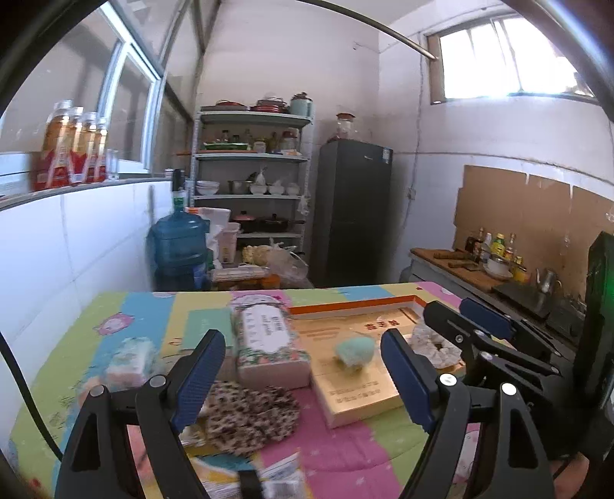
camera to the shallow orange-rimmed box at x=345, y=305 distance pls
17.4 inches

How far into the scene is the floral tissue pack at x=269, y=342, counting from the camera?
10.9 inches

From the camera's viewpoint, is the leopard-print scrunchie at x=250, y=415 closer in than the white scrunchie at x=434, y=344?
Yes

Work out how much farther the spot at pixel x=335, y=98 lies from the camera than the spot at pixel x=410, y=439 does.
73.4 inches

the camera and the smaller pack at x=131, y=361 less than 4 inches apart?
No

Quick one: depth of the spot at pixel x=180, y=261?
36.5 inches

